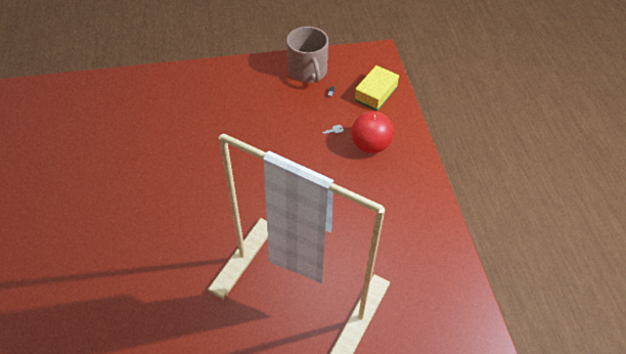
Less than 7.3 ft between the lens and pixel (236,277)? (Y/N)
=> Y
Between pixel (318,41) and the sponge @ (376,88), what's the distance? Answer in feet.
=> 0.6 ft
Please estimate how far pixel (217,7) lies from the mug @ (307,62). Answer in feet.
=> 4.8 ft
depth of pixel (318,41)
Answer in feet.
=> 4.2 ft
